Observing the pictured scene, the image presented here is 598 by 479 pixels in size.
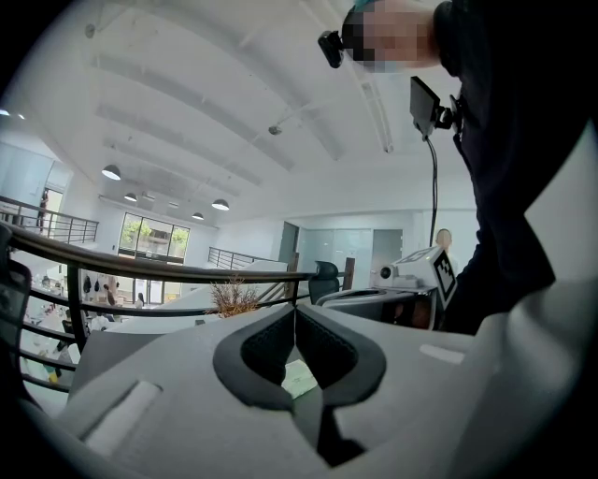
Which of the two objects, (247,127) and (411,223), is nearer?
(247,127)

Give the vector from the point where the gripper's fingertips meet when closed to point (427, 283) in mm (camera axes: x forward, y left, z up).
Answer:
(14, -139, 1)

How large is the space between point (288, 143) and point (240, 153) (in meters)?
1.363

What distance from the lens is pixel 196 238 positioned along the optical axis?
18.259 feet

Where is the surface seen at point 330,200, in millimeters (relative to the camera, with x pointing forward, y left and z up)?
(3097, -723, 857)

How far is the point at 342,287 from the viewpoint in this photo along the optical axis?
2.299 meters

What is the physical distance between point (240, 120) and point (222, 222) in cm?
488.1

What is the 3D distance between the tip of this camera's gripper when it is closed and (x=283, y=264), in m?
3.319

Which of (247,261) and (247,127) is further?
(247,261)

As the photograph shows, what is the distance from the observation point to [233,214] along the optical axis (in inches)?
227.04

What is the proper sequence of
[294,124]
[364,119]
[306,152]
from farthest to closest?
1. [306,152]
2. [294,124]
3. [364,119]

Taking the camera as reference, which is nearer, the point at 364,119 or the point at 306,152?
the point at 364,119

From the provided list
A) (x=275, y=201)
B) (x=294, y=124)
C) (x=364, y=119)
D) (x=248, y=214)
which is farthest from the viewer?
(x=248, y=214)

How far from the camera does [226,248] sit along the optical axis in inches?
226.32

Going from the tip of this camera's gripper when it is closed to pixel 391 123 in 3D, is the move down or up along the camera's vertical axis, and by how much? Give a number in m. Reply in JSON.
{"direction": "up", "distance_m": 1.950}

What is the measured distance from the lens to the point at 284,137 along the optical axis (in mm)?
2774

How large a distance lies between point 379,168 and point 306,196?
1821 millimetres

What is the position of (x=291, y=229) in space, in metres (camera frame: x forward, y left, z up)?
(5.042, 0.232, 0.313)

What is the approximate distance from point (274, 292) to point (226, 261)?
342.7 centimetres

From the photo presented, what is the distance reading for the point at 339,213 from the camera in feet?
9.562

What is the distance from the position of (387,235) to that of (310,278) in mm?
3832

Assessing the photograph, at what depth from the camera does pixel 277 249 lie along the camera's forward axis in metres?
4.357

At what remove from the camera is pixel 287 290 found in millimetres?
3124

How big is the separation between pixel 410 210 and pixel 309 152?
2559 mm

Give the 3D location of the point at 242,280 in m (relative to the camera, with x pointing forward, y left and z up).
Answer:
(0.749, 0.316, -0.236)

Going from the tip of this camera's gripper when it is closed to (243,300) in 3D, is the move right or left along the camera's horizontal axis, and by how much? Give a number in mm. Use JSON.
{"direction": "left", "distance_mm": 243}

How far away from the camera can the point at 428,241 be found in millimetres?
1733
